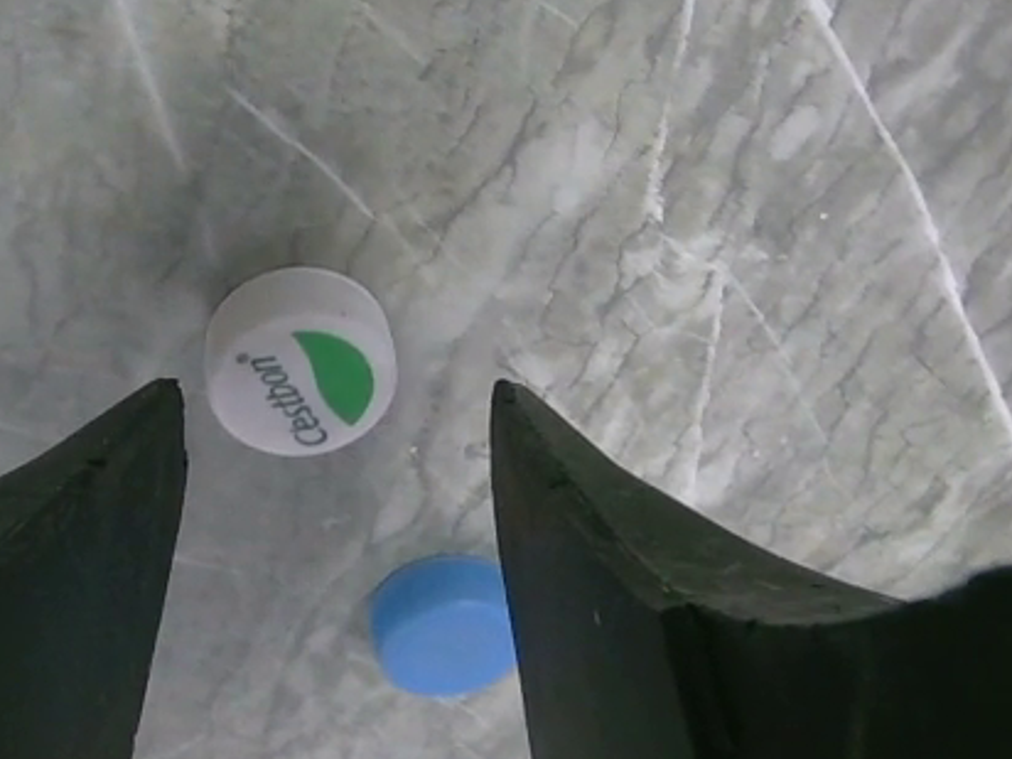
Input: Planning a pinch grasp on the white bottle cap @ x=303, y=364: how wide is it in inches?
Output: 1.2
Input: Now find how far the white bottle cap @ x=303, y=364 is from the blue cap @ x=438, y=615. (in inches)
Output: 2.9
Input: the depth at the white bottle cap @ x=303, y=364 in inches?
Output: 6.2
